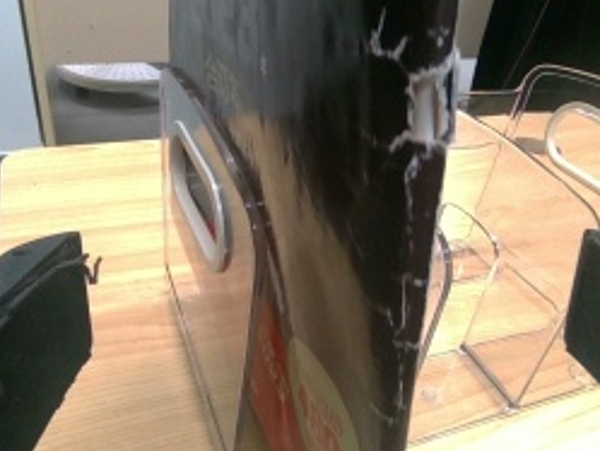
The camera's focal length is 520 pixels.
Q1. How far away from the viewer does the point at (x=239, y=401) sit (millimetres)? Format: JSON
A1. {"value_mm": 193}

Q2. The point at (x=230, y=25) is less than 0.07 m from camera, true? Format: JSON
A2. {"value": false}

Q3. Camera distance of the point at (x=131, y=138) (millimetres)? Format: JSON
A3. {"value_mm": 1778}

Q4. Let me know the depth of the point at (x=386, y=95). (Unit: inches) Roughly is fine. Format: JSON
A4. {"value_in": 3}

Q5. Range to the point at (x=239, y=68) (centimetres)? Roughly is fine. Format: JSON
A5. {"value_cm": 15}

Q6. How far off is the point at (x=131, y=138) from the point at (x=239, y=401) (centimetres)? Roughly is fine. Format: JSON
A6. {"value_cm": 172}

